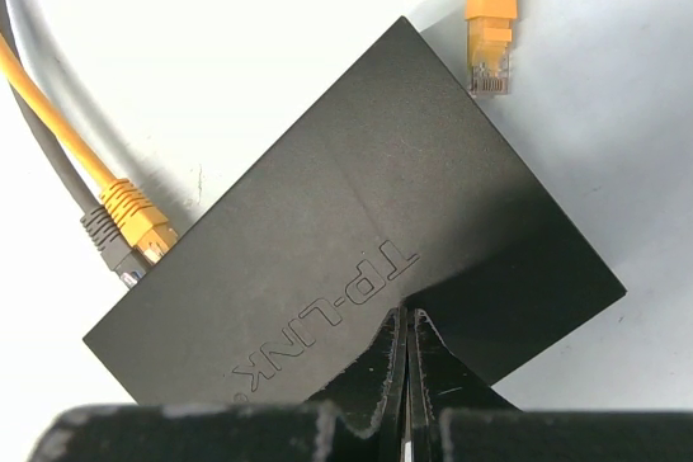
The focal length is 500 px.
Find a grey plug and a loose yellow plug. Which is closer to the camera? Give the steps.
Grey plug: at (105, 239), depth ~ 17.2 cm
Loose yellow plug: at (489, 34), depth ~ 14.3 cm
Depths: 14.3 < 17.2
Answer: loose yellow plug
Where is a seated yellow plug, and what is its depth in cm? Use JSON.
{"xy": [133, 221], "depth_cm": 16.8}
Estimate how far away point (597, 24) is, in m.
0.144
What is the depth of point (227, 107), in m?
0.171
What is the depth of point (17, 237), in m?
0.200
